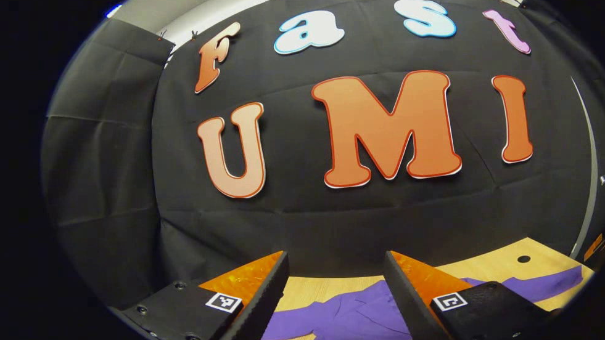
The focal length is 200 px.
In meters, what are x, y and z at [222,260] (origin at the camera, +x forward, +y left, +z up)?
(0.771, 0.387, -0.464)

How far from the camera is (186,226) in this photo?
2.504 ft

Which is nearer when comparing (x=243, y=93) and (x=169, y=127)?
(x=243, y=93)

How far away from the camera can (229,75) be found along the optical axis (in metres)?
0.647

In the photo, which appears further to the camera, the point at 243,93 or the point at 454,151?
the point at 243,93

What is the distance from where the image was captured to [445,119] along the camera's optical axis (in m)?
0.402

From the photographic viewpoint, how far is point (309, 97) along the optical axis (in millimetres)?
524

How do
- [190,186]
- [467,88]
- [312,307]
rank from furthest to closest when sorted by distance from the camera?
[190,186]
[312,307]
[467,88]

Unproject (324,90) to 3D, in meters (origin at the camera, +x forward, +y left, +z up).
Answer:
(0.496, -0.054, 0.248)

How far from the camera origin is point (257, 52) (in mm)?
597

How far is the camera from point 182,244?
758 mm

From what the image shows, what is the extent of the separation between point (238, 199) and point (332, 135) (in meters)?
0.410

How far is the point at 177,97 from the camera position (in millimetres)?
763

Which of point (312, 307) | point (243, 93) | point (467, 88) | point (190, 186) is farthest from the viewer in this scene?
point (190, 186)

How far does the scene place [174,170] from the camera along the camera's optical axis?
0.758 metres

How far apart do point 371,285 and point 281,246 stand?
0.354 metres

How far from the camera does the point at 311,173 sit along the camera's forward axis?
0.556m

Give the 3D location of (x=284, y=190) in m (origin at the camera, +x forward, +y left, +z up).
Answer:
(0.595, 0.055, -0.071)

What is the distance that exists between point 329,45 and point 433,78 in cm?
33.2

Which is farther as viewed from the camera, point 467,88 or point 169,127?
point 169,127

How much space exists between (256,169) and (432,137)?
0.522m

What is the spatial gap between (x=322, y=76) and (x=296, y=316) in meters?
0.800

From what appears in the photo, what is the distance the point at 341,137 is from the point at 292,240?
41.7cm
